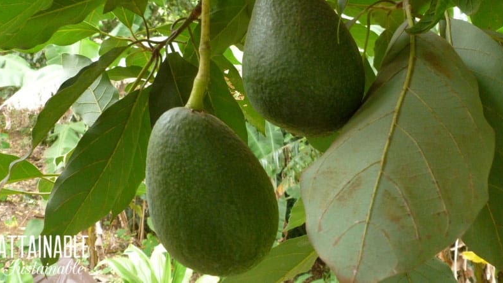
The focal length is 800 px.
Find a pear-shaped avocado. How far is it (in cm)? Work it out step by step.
Location: (208, 194)
Edge pixels: (170, 109), (243, 270)
Size in the image = sqrt((243 - 170)^2 + (270 - 109)^2) = 177 px
Physical size ≈ 11.4 cm
Depth = focal length * physical size / size in the image = 800 * 11.4 / 177 = 51.5 cm
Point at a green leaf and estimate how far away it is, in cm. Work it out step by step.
Location: (101, 169)
Edge pixels: (45, 260), (147, 93)
Size in the image = sqrt((147 - 45)^2 + (260 - 93)^2) = 196 px
Physical size ≈ 17.1 cm
Depth = focal length * physical size / size in the image = 800 * 17.1 / 196 = 69.8 cm
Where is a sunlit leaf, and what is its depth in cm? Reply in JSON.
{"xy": [56, 16], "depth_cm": 74.5}
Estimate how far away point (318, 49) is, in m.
0.53
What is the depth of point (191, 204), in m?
0.51
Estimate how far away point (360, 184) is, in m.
0.47
